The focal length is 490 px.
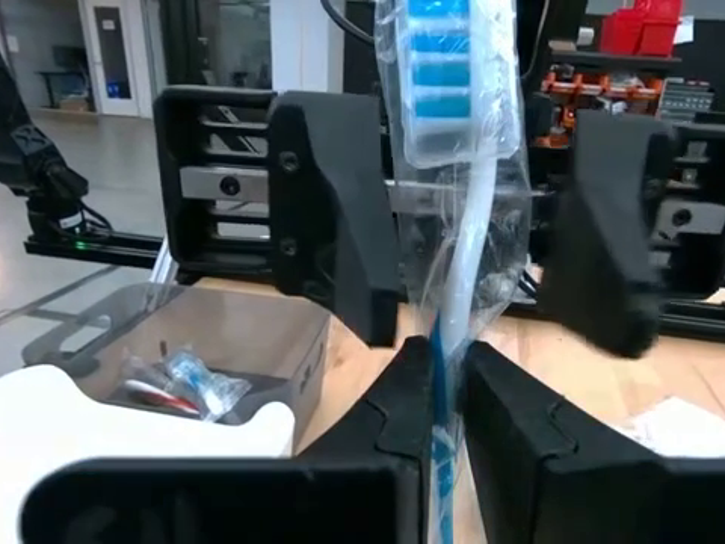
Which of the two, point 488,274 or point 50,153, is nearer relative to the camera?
point 488,274

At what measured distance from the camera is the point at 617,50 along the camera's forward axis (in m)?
1.85

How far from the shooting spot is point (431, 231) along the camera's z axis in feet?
0.31

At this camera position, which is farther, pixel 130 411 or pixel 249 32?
pixel 249 32

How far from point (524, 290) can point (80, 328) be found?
468 mm

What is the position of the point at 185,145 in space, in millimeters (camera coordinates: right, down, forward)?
(-55, -39, 156)

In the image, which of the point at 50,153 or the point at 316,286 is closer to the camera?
the point at 316,286

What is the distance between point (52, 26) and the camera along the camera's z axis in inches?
185.66

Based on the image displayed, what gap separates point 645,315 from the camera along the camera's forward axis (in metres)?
0.08

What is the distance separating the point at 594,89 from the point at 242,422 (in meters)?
2.02

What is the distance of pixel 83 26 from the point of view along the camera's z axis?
4777mm

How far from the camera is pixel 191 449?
30.8cm

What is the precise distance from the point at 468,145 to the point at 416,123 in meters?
0.01

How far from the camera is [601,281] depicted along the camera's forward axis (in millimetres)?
95

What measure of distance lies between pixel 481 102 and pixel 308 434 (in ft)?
1.15

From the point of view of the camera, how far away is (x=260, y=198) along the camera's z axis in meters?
0.15

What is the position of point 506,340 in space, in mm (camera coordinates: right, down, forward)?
(162, 77, 537)

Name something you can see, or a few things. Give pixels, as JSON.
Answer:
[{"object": "clear wrapper", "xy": [441, 182]}]
